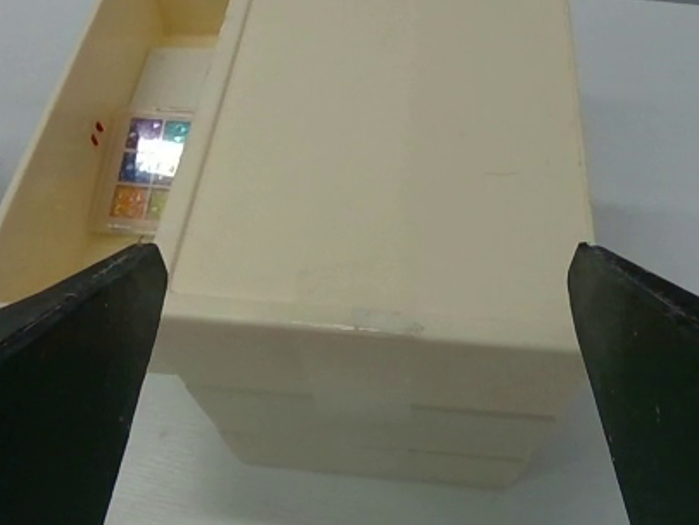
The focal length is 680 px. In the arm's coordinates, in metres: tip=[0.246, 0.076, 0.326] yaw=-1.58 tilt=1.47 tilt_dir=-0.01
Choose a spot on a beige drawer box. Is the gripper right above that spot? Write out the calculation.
Beige drawer box: at (377, 213)
Spot straight below the gripper: (377, 506)
Gap right in the image ≈ 0.003 m
Gap up in the image ≈ 0.069 m
Image right, in the arm's axes = (cos(yaw), sin(yaw)) = (cos(-1.58), sin(-1.58)) = (-0.009, -1.000)
Image up, in the arm's axes = (-sin(yaw), cos(yaw)) = (1.000, -0.009)
Move = gap right × image right + gap up × image up = 0.003 × (-0.009, -1.000) + 0.069 × (1.000, -0.009) = (0.069, -0.004) m
Target = tip + move = (0.246, 0.076) + (0.069, -0.004) = (0.315, 0.072) m
Length of the move = √(0.069² + (-0.004)²) = 0.069 m
Lined up (within 0.02 m)? 0.069 ≥ 0.02, so no
